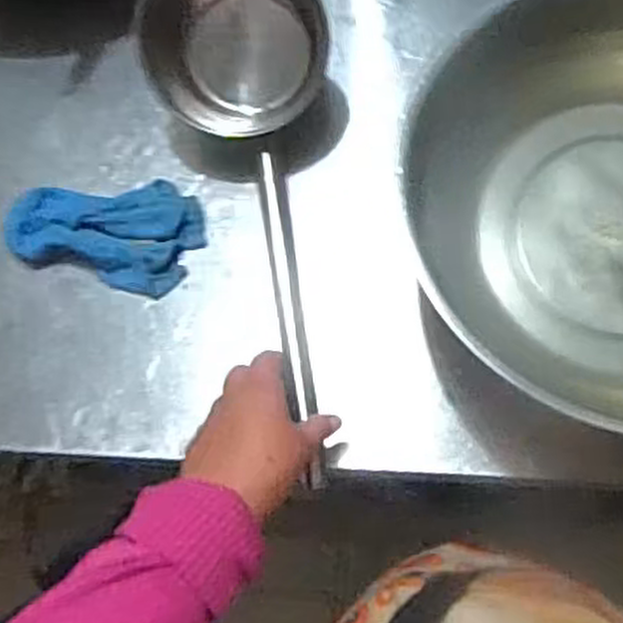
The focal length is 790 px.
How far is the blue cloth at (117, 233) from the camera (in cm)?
67.7
